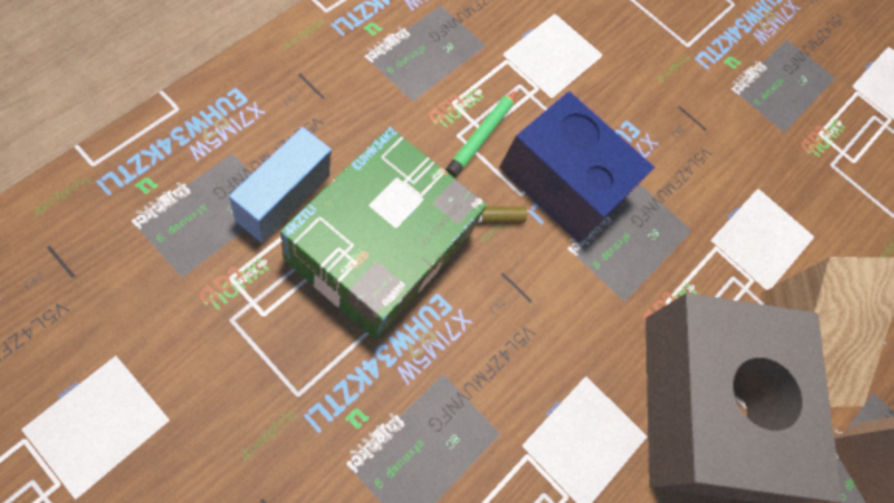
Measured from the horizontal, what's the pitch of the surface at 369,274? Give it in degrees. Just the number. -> 0
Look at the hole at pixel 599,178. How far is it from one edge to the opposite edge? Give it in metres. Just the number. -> 0.024
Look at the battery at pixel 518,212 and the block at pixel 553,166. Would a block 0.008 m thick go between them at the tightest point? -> yes
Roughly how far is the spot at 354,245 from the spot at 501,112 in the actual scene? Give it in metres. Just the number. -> 0.211
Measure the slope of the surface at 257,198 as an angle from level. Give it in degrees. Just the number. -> 0
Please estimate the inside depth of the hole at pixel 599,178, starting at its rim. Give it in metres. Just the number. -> 0.005
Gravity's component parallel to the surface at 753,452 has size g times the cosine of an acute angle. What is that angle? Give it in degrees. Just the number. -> 90
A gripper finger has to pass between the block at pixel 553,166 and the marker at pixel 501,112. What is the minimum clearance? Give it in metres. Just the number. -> 0.024
